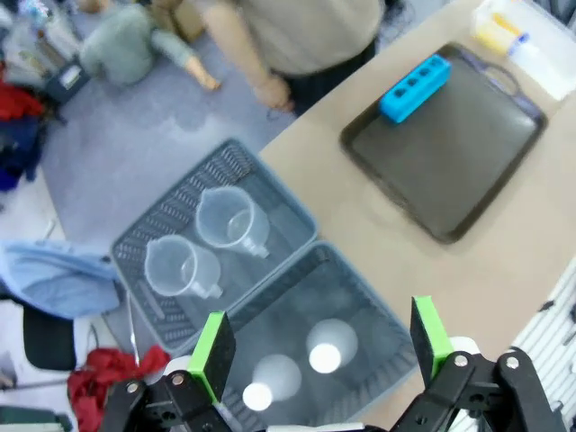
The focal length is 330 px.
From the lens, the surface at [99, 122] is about 202 cm away.
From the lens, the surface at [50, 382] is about 123 cm away.
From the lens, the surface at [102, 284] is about 140 cm away.
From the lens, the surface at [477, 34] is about 62 cm away.
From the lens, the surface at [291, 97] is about 86 cm away.
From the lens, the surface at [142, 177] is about 180 cm away.
